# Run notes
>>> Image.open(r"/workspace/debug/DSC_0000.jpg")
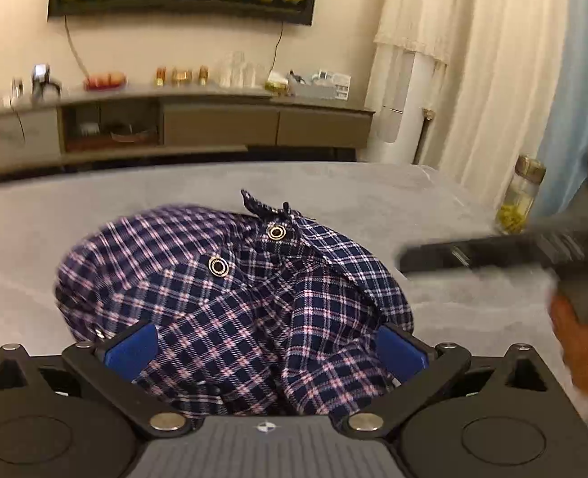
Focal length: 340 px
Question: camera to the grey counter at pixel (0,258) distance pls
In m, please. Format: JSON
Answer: {"estimate_m": 0.3}

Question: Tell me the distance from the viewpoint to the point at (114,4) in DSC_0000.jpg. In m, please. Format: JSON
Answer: {"estimate_m": 1.3}

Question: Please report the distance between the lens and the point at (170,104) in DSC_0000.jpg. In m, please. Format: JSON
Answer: {"estimate_m": 1.5}

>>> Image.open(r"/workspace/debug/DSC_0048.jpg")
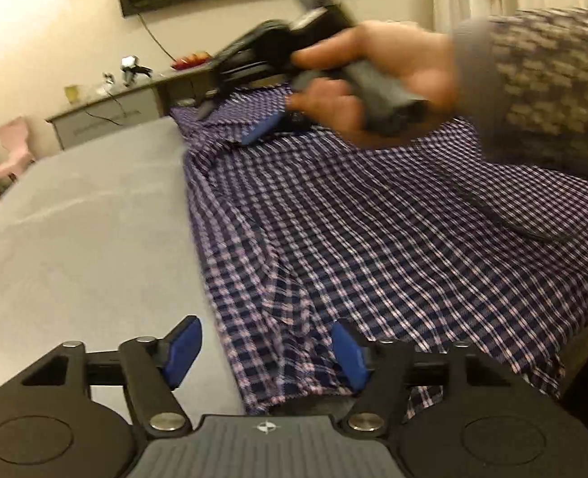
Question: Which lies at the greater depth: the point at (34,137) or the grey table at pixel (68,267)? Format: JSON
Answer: {"estimate": "point at (34,137)"}

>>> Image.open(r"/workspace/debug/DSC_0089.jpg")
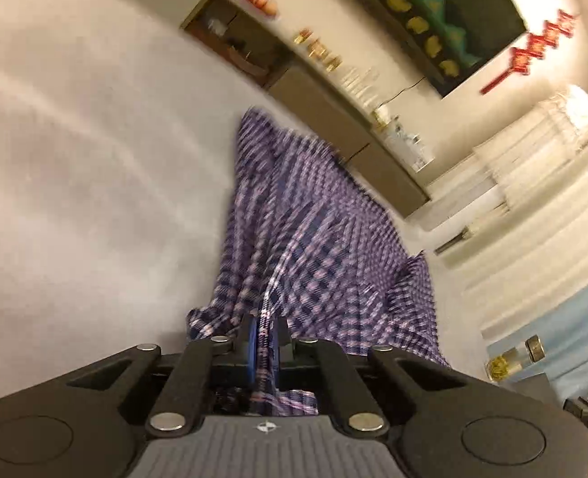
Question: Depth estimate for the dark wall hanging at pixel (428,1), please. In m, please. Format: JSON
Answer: {"estimate_m": 1.4}

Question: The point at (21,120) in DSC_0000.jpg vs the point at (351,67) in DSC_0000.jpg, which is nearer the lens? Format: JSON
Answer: {"estimate": "point at (21,120) in DSC_0000.jpg"}

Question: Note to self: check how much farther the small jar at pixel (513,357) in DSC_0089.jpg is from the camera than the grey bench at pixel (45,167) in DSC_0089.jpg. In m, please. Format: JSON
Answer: {"estimate_m": 0.6}

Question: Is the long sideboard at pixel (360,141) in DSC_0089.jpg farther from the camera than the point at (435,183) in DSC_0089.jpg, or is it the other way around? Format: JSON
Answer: {"estimate": "point at (435,183) in DSC_0089.jpg"}

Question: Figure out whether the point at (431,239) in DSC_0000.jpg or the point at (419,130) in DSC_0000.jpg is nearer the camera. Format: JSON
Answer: {"estimate": "point at (431,239) in DSC_0000.jpg"}

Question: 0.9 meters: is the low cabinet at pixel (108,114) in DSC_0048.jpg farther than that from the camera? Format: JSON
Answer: {"estimate": true}

